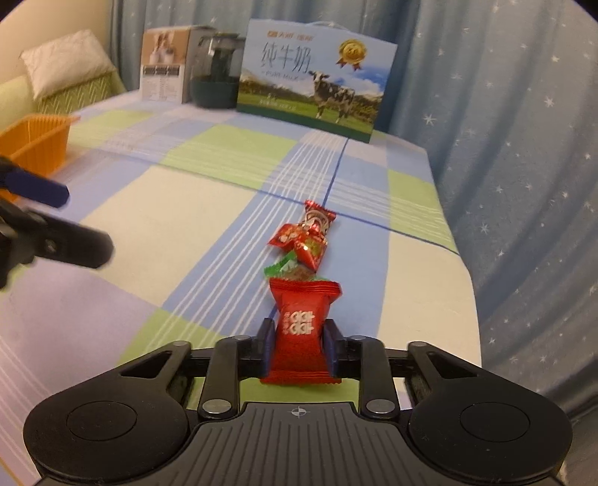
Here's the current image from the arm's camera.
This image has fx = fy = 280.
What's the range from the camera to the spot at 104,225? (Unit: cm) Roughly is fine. The depth is 22 centimeters.
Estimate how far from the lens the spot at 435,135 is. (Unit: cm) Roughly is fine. Close to 57 centimeters.
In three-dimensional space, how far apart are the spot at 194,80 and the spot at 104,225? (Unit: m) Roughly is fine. 0.43 meters
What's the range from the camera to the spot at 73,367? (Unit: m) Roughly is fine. About 0.13 meters.
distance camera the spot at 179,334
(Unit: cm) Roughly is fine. Somewhere near 17 centimeters.
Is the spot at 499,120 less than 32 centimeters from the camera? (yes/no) No
